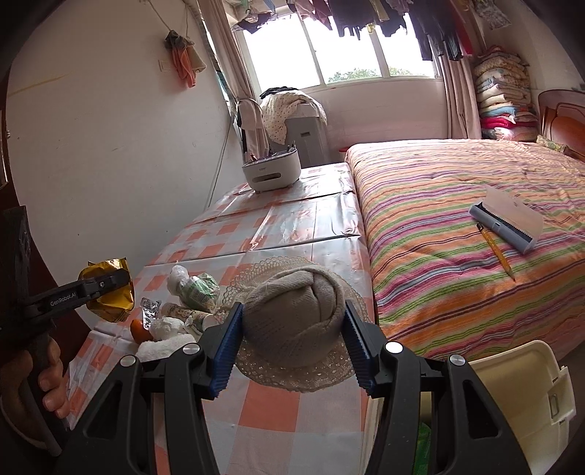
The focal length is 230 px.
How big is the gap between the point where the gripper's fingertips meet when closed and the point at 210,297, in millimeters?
214

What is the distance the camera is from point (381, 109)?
6.742 feet

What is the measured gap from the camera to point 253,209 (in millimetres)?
668

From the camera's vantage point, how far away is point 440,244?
29.8 cm

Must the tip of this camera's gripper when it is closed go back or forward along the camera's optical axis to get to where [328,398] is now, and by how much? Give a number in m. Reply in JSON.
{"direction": "forward", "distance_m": 0.041}

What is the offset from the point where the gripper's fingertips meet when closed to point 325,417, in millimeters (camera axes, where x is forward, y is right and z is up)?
(24, 28, -110)

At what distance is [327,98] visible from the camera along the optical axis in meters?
2.116

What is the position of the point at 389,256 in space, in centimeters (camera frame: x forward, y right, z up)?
(34.0, 15.8, -1.3)

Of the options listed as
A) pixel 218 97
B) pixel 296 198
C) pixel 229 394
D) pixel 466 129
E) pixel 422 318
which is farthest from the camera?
pixel 466 129

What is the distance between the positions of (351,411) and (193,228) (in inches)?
26.95

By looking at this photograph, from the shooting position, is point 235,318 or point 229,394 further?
point 229,394

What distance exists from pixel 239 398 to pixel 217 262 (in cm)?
30.7

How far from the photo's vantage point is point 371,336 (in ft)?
0.267

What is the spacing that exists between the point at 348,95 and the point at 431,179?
217.2 cm

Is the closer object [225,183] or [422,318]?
[422,318]

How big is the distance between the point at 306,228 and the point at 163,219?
0.690 metres

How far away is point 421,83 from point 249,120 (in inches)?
81.25

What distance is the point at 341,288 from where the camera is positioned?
11.1 cm

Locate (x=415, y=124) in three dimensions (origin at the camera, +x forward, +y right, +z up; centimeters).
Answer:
(204.0, 142.9, 144.9)

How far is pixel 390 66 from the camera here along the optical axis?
177.7 cm

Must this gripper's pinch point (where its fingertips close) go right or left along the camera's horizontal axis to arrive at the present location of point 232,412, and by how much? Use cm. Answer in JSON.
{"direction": "left", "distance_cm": 6.0}

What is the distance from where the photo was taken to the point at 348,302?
0.110 metres

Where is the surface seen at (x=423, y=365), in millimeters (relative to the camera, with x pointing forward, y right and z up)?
(64, 48, -43)

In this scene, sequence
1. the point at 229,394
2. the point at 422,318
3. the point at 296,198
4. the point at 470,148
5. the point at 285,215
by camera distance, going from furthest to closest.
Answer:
the point at 470,148 > the point at 296,198 > the point at 285,215 > the point at 422,318 > the point at 229,394

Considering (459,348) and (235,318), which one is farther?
(459,348)

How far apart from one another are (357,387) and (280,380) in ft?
0.376

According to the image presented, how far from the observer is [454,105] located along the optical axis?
164.6 centimetres
